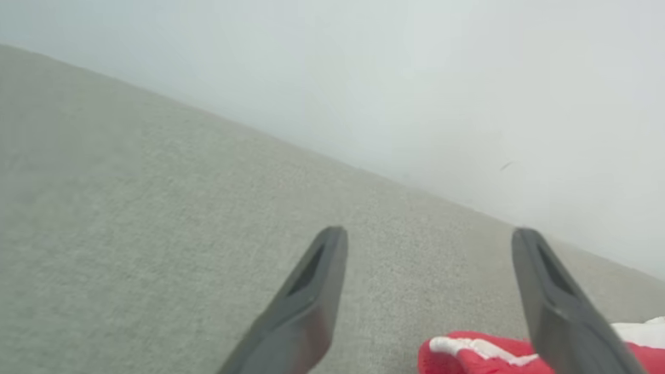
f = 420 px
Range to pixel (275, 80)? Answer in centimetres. About 52.3 cm from the camera.
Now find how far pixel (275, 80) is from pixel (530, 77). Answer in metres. Just about 0.309 m.
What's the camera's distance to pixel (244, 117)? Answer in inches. Around 21.6 in.
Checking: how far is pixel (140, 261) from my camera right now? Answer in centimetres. Roughly 21.1 cm.
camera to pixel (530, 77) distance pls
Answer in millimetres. 483 mm, roughly.
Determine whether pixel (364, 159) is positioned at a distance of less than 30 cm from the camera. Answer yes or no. no
